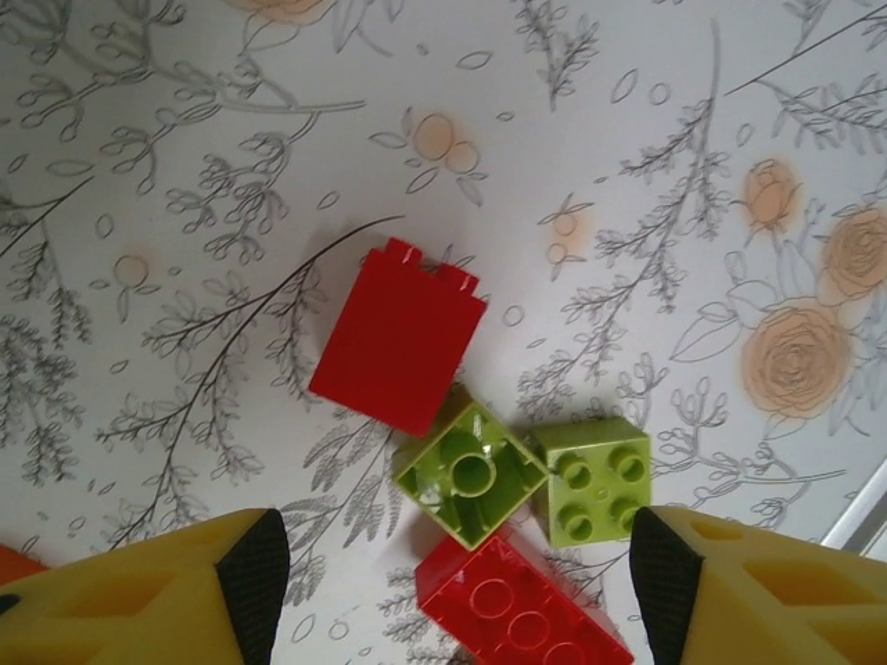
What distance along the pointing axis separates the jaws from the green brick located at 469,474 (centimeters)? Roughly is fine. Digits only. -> 5
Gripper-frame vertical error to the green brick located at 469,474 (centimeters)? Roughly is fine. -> down: 3
